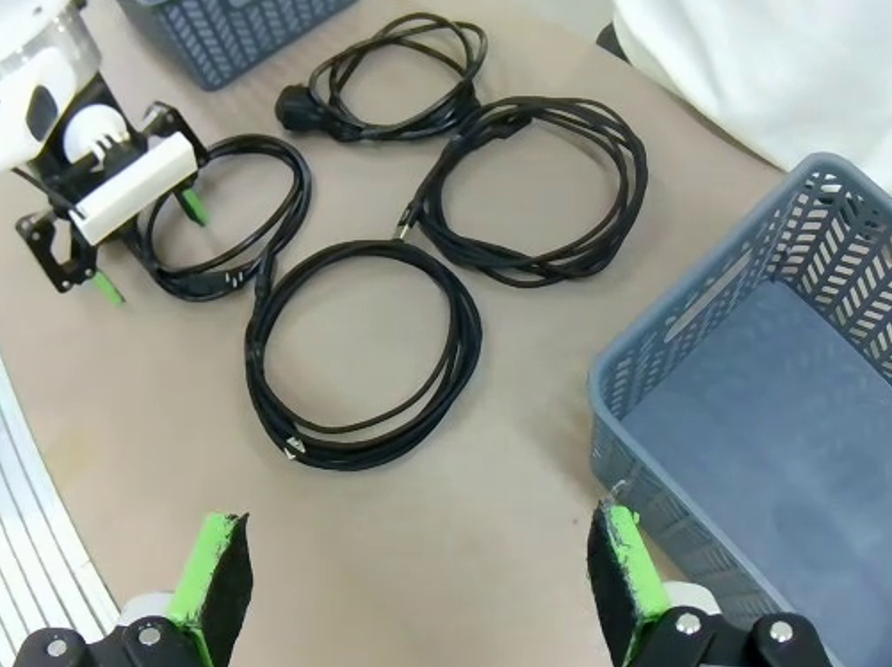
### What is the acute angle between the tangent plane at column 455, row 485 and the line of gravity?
Around 90 deg.

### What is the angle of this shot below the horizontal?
Around 64 deg.

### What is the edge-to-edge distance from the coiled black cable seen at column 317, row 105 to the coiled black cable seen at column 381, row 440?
Around 3.8 inches.

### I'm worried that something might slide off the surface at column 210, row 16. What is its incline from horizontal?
Around 87 deg.

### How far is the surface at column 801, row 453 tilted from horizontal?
Around 1 deg.

